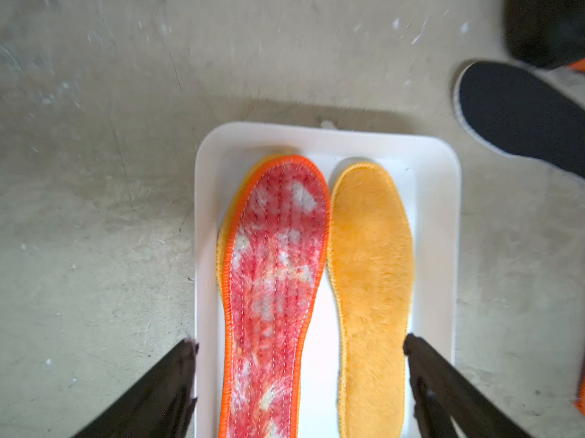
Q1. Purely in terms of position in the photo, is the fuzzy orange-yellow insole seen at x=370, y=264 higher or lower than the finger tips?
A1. Higher.

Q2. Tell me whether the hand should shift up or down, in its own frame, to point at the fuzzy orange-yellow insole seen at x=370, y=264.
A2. Down.

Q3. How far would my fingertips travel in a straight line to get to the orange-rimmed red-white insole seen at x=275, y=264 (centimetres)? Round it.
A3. 9 centimetres.

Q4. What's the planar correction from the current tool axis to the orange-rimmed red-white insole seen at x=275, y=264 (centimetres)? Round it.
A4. Left 2 centimetres, down 2 centimetres.

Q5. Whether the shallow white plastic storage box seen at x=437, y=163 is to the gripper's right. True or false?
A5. True.

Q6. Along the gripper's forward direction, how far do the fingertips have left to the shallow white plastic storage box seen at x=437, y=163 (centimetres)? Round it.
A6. 13 centimetres.

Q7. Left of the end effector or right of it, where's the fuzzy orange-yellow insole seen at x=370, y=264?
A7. Right.

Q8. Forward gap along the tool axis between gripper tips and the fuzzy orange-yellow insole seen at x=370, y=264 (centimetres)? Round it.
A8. 10 centimetres.

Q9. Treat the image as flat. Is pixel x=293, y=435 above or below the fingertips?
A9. Below.

